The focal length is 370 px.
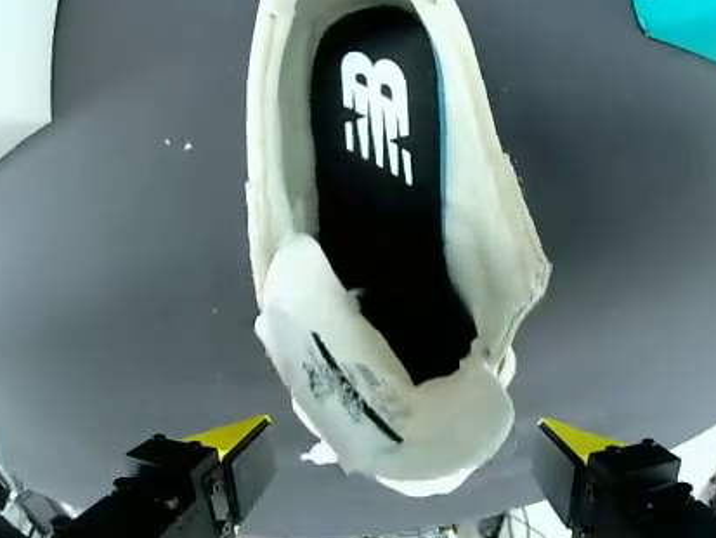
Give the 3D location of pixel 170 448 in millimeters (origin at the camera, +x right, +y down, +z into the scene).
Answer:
(-46, 40, 71)

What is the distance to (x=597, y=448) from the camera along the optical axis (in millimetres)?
70

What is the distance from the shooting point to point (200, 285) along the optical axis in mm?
211

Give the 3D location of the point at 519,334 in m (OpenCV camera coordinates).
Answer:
(0.103, 0.041, 0.217)

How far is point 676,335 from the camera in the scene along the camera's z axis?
0.718 feet

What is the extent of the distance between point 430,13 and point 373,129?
0.06 metres

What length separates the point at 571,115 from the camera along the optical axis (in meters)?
0.18

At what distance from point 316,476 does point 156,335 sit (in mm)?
159

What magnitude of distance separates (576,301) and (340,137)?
0.586 feet

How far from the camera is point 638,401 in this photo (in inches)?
9.37

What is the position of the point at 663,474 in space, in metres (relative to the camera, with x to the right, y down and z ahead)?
(0.065, 0.044, 0.049)

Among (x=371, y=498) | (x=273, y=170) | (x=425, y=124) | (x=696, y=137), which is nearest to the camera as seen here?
(x=273, y=170)

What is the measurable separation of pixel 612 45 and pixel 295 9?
0.20 metres

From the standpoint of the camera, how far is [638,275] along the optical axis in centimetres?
20.4

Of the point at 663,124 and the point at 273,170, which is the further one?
the point at 663,124

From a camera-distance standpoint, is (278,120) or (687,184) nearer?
(278,120)

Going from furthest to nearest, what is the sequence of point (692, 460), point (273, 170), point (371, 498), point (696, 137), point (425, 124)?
point (692, 460) > point (371, 498) > point (696, 137) > point (425, 124) > point (273, 170)

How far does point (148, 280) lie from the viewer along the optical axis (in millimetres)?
210

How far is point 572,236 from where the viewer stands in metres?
0.20

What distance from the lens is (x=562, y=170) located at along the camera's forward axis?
187mm

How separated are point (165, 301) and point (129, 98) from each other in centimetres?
13.1

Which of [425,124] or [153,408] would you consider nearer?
[425,124]

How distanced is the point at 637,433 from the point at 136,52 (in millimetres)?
506
